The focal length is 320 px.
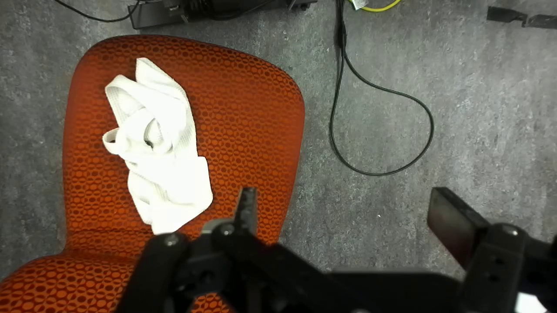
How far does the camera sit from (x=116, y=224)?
71.7 centimetres

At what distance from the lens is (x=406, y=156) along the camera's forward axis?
51.07 inches

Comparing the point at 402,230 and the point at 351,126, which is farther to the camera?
the point at 402,230

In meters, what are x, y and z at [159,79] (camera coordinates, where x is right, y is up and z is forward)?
(-0.244, 0.158, 0.645)

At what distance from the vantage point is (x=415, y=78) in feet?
4.059

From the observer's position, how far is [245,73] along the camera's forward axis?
0.703 metres

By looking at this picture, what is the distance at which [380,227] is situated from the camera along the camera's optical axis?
1357 mm

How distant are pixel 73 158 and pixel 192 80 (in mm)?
292

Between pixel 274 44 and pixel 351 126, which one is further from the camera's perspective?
pixel 351 126

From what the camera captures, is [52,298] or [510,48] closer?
[52,298]

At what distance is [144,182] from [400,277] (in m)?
0.657

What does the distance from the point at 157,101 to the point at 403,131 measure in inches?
38.80

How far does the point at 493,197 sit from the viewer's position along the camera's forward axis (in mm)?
1388

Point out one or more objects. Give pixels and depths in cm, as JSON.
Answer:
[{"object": "crumpled white cloth towel", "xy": [178, 178], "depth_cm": 69.0}]

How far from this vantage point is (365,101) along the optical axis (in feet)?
4.033

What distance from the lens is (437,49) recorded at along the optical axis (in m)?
1.225

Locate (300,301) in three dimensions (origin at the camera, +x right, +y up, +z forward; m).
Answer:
(0.005, -0.035, 0.077)

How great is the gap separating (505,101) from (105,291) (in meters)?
1.502
